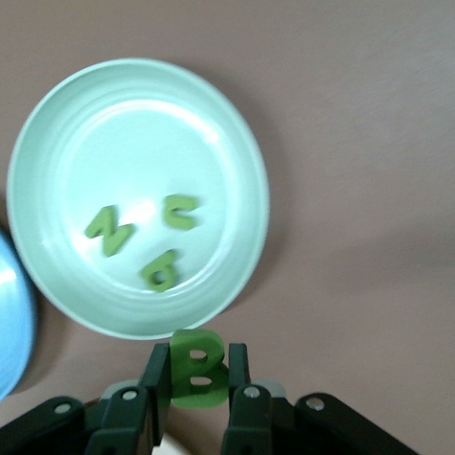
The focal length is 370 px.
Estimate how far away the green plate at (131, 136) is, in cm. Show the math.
True span ≈ 19.7 cm
Opposite edges: (138, 58), (138, 338)
Span in the image = 338 - 58 = 280 px
Depth = focal length · true span / span in the image = 370 · 19.7 / 280 = 26.0 cm
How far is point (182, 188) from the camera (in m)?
0.274
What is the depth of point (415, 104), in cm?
23.9
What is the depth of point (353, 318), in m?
0.265
